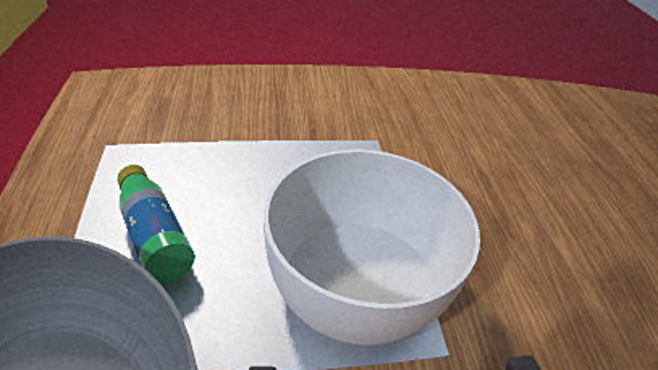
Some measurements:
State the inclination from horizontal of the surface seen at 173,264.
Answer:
90°
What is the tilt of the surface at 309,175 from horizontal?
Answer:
88°
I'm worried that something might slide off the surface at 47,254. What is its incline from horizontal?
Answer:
82°
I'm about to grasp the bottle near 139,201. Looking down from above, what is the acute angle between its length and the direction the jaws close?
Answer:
56°
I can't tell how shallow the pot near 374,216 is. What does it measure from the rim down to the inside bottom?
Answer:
72 millimetres
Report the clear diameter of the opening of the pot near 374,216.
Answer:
152 millimetres
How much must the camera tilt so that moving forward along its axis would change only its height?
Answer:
49°
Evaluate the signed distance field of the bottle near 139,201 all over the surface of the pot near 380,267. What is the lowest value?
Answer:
61 millimetres
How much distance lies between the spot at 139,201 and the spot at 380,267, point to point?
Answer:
212 millimetres
